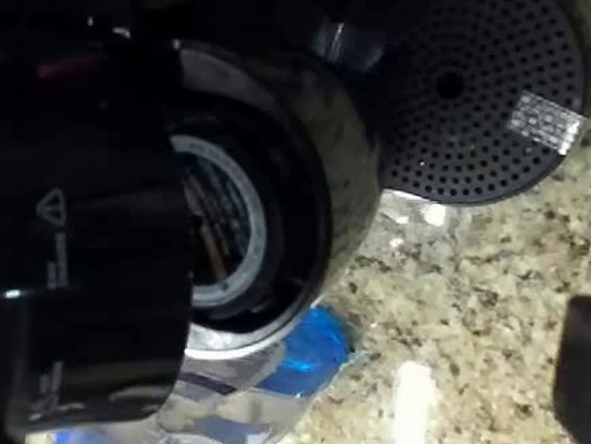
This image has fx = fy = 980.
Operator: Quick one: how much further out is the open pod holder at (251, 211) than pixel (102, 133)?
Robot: The open pod holder at (251, 211) is 1.9 in farther back.
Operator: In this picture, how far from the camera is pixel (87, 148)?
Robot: Somewhere near 8.7 in.
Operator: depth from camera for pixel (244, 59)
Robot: Estimated at 11.2 in.
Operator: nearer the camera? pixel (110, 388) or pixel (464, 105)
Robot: Should be pixel (110, 388).
